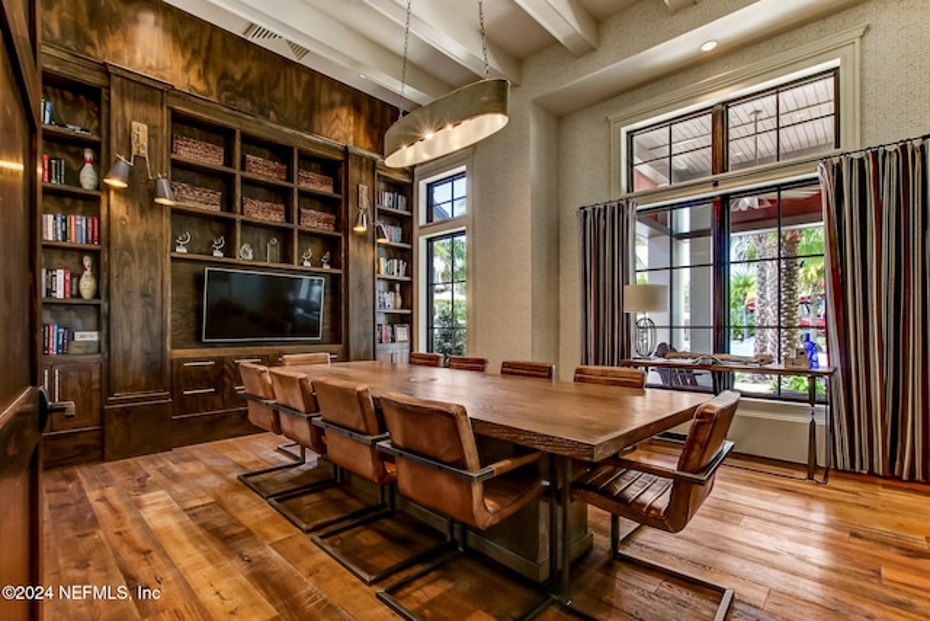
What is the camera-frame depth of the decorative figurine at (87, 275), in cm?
360.5
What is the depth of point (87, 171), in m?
3.605
